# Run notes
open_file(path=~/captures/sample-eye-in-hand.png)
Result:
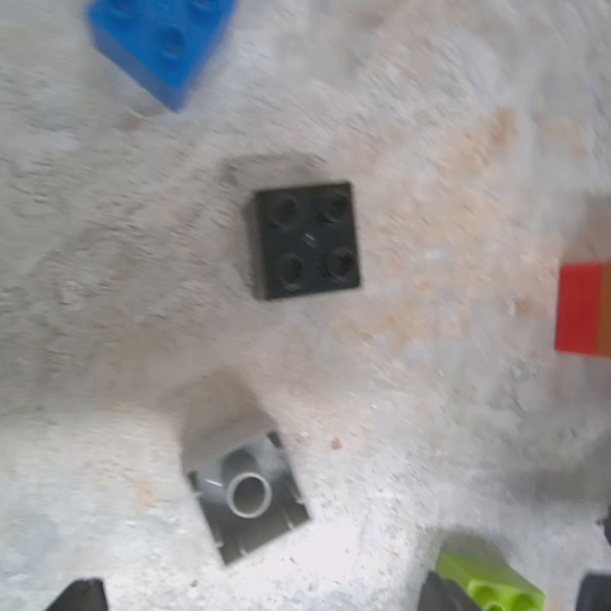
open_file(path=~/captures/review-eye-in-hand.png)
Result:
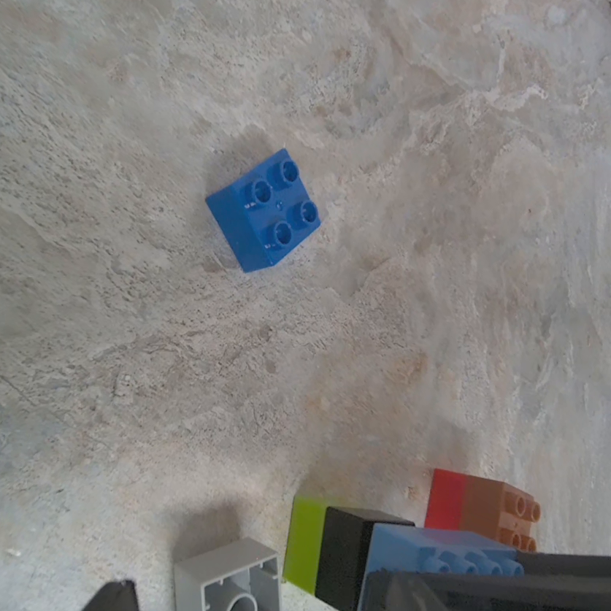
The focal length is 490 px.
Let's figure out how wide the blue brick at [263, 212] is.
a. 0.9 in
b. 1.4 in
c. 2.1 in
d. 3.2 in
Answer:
b. 1.4 in
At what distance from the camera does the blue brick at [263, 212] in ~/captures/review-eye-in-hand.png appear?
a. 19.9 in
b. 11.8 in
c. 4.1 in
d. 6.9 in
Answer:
d. 6.9 in
